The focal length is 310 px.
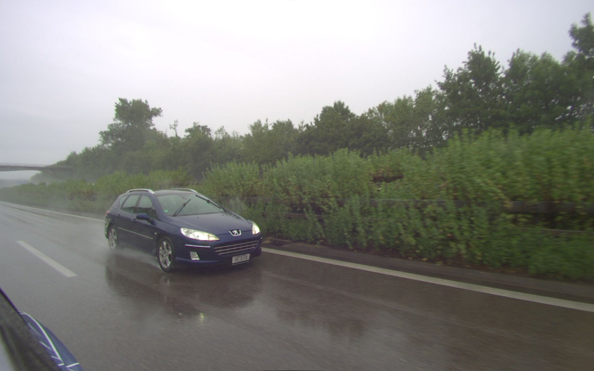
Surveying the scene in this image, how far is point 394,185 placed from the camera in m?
8.18

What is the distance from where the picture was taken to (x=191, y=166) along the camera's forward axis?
49439 mm

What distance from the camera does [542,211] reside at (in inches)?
196

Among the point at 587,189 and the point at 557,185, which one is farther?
the point at 557,185

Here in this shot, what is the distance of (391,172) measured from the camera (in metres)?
8.47

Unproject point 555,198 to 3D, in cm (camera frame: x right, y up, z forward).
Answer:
(420, -21, 492)

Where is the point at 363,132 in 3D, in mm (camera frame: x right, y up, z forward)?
(7088, 5033, 30914)

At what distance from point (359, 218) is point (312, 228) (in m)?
1.31

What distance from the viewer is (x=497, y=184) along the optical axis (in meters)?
5.18

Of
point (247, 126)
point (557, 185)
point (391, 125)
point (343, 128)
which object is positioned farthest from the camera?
point (247, 126)

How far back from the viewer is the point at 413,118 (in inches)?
1071

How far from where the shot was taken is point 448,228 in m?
5.45

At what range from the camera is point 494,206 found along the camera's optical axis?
5320 mm

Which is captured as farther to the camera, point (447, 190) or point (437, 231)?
point (447, 190)

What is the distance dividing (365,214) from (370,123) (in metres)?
27.5

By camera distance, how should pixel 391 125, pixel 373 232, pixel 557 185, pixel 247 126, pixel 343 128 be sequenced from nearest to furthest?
1. pixel 557 185
2. pixel 373 232
3. pixel 391 125
4. pixel 343 128
5. pixel 247 126

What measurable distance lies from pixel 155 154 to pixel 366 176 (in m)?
70.6

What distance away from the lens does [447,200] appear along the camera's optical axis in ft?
19.0

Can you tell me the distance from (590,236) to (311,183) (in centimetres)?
516

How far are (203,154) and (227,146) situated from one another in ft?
14.3

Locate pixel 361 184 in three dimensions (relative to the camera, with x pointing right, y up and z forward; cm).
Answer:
(163, 0, 728)

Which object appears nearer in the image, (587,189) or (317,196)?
(587,189)

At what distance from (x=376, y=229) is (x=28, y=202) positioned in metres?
41.2
